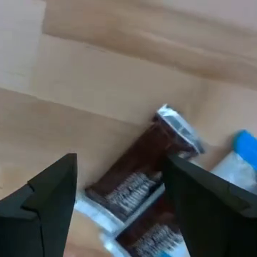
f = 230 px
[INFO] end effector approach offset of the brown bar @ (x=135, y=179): 0.2 in.
